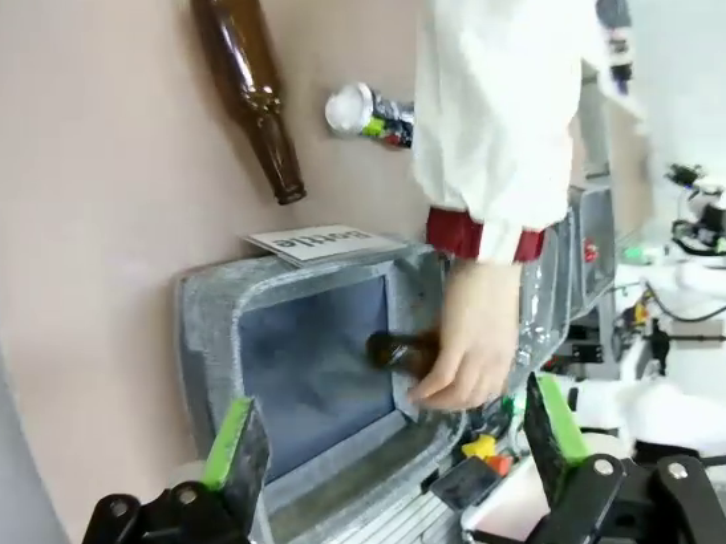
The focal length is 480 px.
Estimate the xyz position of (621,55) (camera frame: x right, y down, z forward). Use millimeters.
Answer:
(1180, -1002, 1831)

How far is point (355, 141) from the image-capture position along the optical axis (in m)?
0.489

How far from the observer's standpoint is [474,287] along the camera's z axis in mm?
337

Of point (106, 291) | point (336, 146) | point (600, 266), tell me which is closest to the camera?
point (106, 291)

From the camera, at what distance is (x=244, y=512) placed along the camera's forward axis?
108mm

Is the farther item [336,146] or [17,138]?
[336,146]

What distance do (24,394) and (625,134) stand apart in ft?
7.743

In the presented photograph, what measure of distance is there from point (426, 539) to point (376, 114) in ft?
2.408

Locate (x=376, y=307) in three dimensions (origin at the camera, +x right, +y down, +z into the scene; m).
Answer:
(0.014, 0.037, 0.507)

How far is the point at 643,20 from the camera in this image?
9.041ft

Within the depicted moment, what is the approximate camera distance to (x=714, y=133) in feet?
8.402

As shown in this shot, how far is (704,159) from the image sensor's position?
2.651 meters

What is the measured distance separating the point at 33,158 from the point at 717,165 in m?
3.564

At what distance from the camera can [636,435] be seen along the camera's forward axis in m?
0.841

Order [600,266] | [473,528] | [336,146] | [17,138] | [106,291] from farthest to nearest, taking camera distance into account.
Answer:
[600,266], [473,528], [336,146], [106,291], [17,138]

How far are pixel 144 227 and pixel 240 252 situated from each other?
0.289 feet

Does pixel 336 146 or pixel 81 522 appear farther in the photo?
pixel 336 146

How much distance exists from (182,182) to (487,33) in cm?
24.3

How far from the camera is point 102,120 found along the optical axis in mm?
298

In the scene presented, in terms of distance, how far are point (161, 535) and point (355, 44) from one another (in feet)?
1.659

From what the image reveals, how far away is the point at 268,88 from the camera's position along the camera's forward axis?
352 mm

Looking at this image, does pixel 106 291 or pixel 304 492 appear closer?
pixel 106 291

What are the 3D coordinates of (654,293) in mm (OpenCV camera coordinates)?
(1268, 96, 1828)
